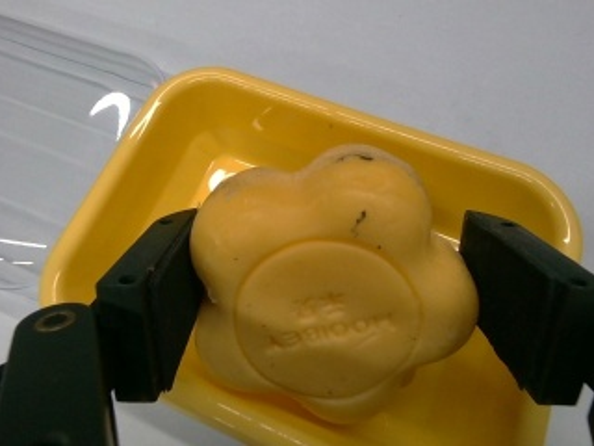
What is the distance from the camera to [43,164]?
0.158 meters

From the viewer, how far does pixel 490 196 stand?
0.116 meters

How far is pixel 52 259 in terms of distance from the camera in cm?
10.6

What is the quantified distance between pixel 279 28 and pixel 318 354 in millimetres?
149

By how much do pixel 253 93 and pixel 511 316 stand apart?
91 millimetres

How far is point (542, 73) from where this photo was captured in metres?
0.163

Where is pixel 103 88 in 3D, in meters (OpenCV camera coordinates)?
(-0.082, -0.057, 0.169)

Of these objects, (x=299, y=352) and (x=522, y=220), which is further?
(x=522, y=220)

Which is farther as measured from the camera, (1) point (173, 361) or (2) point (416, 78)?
(2) point (416, 78)

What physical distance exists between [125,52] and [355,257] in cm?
15.7

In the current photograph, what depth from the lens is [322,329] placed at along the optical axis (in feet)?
0.244

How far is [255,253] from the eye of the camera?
72 mm

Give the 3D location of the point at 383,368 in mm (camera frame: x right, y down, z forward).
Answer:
(16, 27, 75)

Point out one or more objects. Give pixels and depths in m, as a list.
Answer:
- glossy yellow plastic dish [498,186]: 0.113 m

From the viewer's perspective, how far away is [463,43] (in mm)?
170

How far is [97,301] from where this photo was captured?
65mm

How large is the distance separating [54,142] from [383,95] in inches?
5.26

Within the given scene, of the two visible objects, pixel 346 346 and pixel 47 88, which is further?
pixel 47 88
